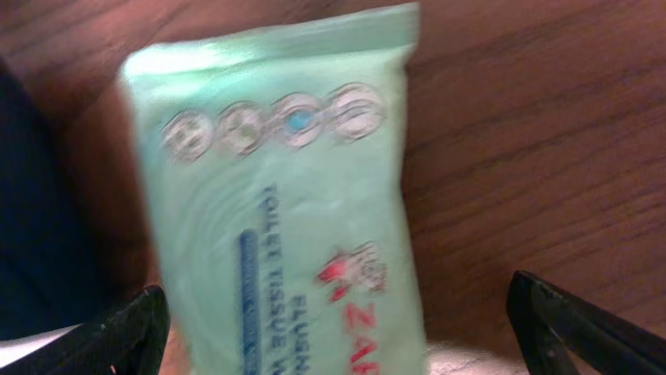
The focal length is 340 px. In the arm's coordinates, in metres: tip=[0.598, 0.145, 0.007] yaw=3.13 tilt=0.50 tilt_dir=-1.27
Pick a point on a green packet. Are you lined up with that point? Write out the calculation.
Green packet: at (266, 107)
Where the gripper would land: (333, 302)
Gap right in the image: about -0.021 m
Gap up in the image: about 0.060 m
Image right, in the arm's axes = (cos(yaw), sin(yaw)) = (cos(3.13), sin(3.13)) = (-1.000, 0.012)
Image up, in the arm's axes = (-sin(yaw), cos(yaw)) = (-0.012, -1.000)
Move = gap right * image right + gap up * image up = -0.021 * (-1.000, 0.012) + 0.060 * (-0.012, -1.000) = (0.020, -0.060) m
Target = tip + move = (0.598, 0.145) + (0.020, -0.060) = (0.618, 0.085) m
Distance to move = sqrt(0.020^2 + (-0.060)^2) = 0.063 m
Lined up (within 0.02 m)? 0.063 >= 0.02, so no
